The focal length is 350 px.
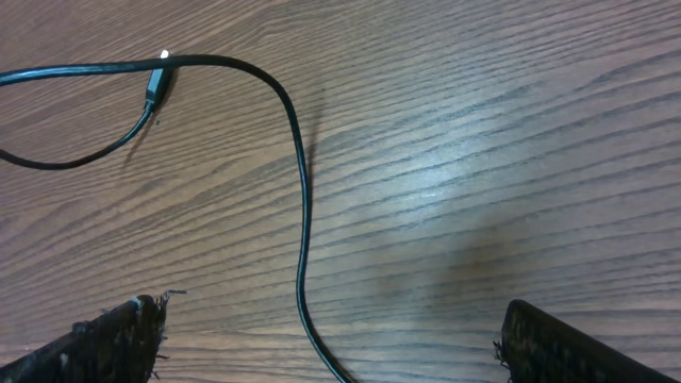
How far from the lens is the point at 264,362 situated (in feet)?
0.767

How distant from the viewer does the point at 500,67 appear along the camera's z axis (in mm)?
193

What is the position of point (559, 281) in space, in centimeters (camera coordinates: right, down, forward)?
(11.6, 4.8, 18.0)

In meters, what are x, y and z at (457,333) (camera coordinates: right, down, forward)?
(0.068, 0.082, 0.195)

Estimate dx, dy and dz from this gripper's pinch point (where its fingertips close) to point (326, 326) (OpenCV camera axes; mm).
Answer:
(-7, 52, 126)

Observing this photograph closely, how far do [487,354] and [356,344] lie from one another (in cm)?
7.5

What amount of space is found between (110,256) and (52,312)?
0.086 meters

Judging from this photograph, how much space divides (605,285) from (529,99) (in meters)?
0.104

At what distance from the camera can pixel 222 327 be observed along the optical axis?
24.6 cm

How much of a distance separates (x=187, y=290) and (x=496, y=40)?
0.265m

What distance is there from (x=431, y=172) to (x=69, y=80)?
329mm

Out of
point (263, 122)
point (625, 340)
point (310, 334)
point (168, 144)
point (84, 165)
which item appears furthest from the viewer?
point (84, 165)

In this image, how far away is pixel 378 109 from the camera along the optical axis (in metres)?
0.216

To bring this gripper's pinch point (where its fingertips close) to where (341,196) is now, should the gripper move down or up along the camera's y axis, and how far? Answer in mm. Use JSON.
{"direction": "up", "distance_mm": 31}

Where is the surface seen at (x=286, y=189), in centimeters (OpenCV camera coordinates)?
(-3.4, 0.0, 23.4)

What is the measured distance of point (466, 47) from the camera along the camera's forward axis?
0.200 m

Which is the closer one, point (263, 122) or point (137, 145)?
point (263, 122)

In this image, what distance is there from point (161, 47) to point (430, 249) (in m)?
0.258

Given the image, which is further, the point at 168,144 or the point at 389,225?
the point at 168,144

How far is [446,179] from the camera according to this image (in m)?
0.200

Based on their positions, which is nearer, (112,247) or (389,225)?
(389,225)

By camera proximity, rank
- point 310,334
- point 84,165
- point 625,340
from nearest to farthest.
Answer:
point 625,340 < point 310,334 < point 84,165

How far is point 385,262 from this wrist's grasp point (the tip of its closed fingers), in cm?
11.9

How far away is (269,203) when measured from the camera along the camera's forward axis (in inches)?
9.35

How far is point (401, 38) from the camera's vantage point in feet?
0.697

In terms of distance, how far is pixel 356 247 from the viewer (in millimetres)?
216

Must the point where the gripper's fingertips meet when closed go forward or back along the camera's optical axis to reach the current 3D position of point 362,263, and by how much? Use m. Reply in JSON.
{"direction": "forward", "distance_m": 0.120}
